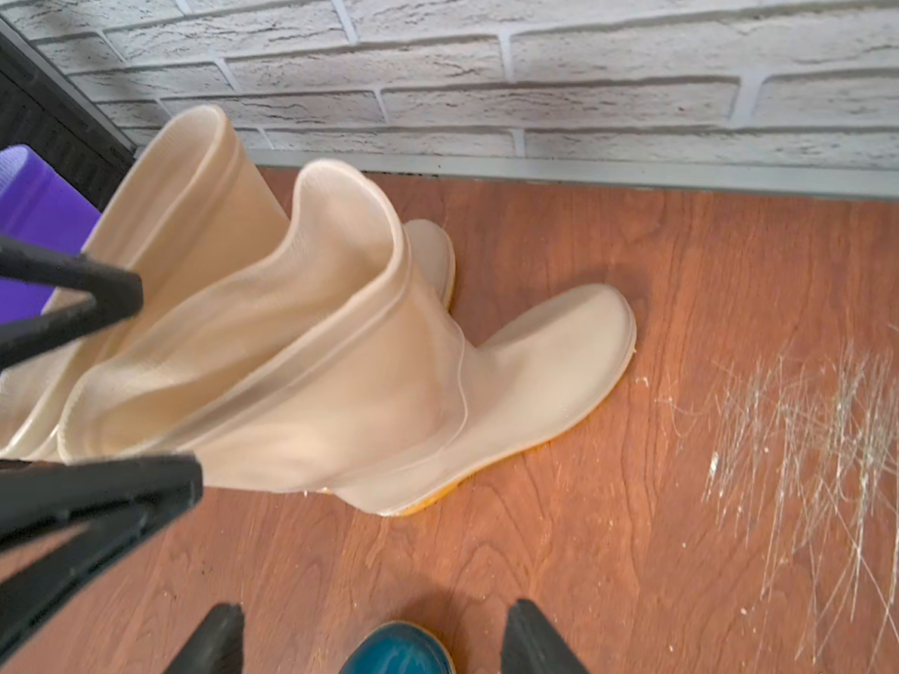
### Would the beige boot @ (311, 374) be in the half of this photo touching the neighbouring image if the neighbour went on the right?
No.

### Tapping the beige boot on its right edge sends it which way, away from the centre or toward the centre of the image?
Away from the centre.

